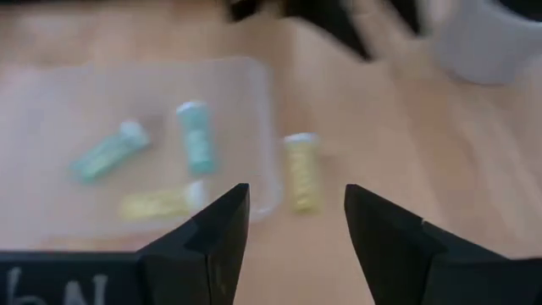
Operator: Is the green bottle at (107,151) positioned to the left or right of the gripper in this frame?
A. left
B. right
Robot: A. left
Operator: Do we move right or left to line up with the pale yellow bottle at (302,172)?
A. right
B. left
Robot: A. right
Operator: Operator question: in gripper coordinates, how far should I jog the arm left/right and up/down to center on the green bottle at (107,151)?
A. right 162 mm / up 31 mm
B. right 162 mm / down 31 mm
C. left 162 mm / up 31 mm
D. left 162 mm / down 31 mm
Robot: D. left 162 mm / down 31 mm
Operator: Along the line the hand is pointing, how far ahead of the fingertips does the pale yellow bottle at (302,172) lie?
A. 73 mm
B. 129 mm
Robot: B. 129 mm
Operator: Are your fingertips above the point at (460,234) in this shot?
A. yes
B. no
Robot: A. yes
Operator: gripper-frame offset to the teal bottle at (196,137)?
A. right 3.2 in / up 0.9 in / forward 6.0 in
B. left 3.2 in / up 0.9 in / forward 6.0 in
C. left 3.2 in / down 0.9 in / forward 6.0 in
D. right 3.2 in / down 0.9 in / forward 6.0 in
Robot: C. left 3.2 in / down 0.9 in / forward 6.0 in
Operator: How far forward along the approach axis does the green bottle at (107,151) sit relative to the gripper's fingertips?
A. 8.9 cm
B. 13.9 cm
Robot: B. 13.9 cm
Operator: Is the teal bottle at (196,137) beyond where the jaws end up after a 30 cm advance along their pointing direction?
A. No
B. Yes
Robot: A. No
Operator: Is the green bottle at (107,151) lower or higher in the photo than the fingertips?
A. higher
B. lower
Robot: A. higher
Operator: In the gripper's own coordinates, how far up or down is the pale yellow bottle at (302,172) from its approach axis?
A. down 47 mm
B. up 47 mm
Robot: A. down 47 mm
